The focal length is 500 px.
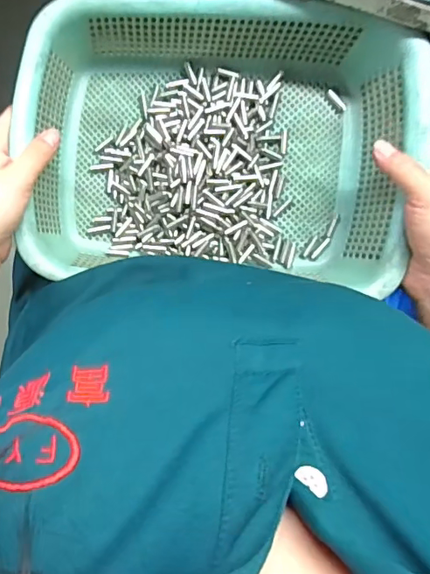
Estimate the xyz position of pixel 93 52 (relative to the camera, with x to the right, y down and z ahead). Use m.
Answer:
(-0.109, -0.206, 0.419)

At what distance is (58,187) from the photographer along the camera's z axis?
0.42 metres

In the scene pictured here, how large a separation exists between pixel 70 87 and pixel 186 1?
0.402ft

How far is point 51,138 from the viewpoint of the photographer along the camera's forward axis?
14.53 inches

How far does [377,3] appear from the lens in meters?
0.36

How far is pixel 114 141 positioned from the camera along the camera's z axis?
43.3 cm

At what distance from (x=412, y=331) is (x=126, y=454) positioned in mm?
145

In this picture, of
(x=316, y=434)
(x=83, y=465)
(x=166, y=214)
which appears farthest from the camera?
(x=166, y=214)

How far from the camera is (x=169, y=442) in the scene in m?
0.19

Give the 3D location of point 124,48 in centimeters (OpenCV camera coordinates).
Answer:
(-8.2, -21.0, 42.5)

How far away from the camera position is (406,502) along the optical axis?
19.1cm

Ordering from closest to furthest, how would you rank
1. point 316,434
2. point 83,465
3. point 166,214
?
point 83,465
point 316,434
point 166,214

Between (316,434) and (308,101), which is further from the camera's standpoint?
(308,101)

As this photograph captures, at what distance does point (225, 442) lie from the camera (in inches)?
7.50

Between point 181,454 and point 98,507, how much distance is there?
0.115ft

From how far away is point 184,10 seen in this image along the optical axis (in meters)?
0.37

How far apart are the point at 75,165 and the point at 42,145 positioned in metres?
0.07

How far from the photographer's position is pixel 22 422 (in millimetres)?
189

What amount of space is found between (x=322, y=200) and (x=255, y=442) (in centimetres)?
31.0

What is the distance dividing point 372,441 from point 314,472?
0.093 ft

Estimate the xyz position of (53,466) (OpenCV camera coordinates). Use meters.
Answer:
(-0.061, 0.067, 0.178)

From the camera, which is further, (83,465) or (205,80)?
(205,80)

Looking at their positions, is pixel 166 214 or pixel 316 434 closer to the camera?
pixel 316 434
